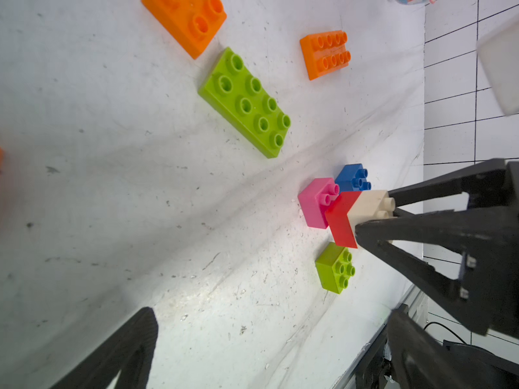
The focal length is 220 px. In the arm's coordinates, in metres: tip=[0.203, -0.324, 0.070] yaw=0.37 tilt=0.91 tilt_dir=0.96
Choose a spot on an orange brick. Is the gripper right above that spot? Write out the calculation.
Orange brick: at (326, 55)
Spot straight below the gripper: (209, 283)
Offset right in the image ≈ 0.111 m
Offset up in the image ≈ 0.167 m
Image right, in the arm's axes = (cos(yaw), sin(yaw)) = (cos(0.37), sin(0.37)) = (0.932, 0.362)
Image up, in the arm's axes = (-sin(yaw), cos(yaw)) = (-0.362, 0.932)
Move = offset right * image right + offset up * image up = 0.111 * (0.932, 0.362) + 0.167 * (-0.362, 0.932) = (0.043, 0.196) m
Target = tip + move = (0.203, -0.324) + (0.043, 0.196) = (0.246, -0.128) m
Distance to move = sqrt(0.043^2 + 0.196^2) = 0.201 m
Lined up (within 0.02 m)? 0.201 >= 0.02, so no
